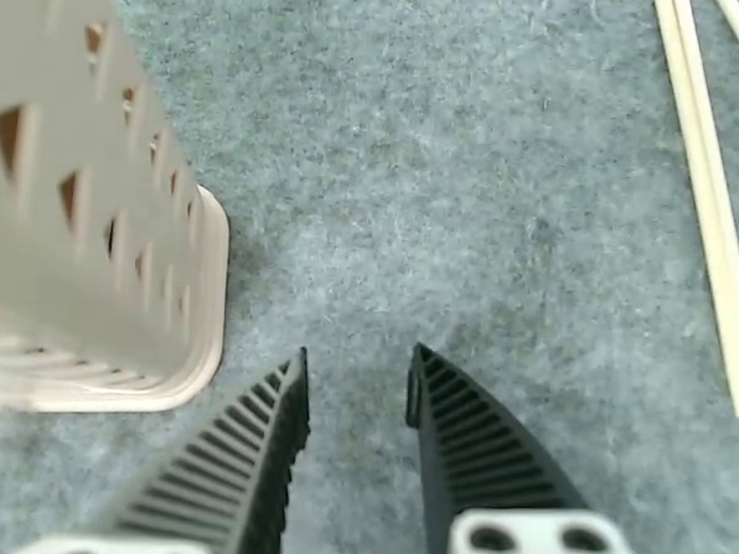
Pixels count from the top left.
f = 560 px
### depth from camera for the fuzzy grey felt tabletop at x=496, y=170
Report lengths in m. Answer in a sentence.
From the viewpoint of this photo, the fuzzy grey felt tabletop at x=496, y=170 is 0.182 metres away.

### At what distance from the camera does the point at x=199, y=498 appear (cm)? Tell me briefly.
The point at x=199, y=498 is at a depth of 8.2 centimetres.

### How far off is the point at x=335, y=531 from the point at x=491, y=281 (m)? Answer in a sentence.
Taking depth into account, the point at x=491, y=281 and the point at x=335, y=531 are 0.084 metres apart.

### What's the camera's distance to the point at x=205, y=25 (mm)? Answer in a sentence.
The distance from the camera to the point at x=205, y=25 is 195 millimetres.

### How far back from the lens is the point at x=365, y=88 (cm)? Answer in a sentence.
The distance between the lens and the point at x=365, y=88 is 18.9 centimetres.

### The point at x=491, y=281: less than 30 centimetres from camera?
yes

